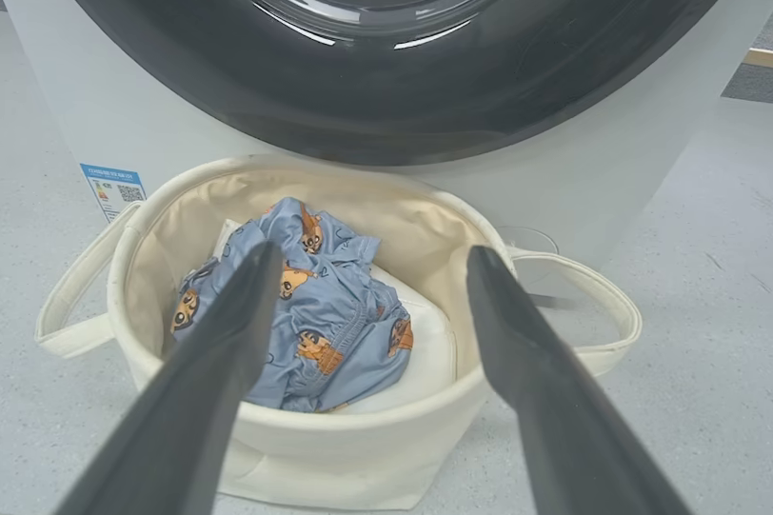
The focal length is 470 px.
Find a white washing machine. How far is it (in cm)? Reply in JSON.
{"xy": [476, 32], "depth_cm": 34.4}
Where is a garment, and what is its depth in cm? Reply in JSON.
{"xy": [340, 327], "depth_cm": 37.3}
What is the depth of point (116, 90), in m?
0.441
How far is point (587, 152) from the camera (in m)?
0.426
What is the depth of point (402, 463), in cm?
35.9
